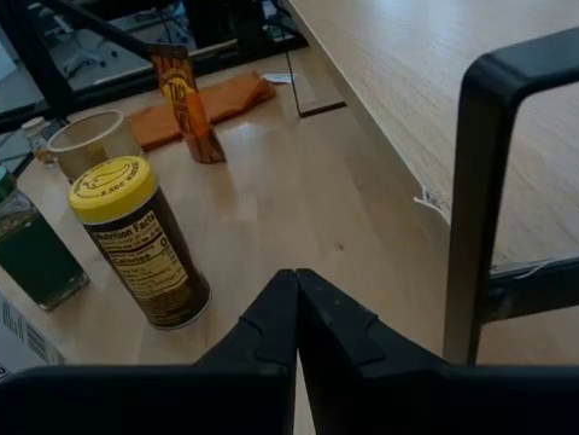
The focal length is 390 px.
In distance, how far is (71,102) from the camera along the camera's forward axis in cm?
68.7

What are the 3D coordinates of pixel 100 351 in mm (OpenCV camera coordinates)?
(-129, 91, 256)

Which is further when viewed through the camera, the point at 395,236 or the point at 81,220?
the point at 395,236

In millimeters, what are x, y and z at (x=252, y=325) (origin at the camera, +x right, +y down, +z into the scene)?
(-7, 20, 70)

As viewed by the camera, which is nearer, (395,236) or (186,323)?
(186,323)

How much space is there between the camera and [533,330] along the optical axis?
8.39 inches

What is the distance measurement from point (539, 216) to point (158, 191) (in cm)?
18.9

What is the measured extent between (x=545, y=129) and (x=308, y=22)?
0.163m

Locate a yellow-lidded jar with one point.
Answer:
[129, 242]

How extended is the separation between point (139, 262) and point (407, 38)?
0.180m

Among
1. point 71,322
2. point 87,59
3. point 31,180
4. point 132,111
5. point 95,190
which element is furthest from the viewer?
point 87,59

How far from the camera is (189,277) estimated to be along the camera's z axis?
0.251m

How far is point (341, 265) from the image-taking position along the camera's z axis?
27.4 centimetres

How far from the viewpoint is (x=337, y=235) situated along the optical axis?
11.75 inches

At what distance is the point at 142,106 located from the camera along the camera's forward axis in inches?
24.58

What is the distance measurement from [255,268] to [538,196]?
225 millimetres

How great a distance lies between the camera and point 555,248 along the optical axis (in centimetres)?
7.1

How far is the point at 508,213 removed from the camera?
0.256ft
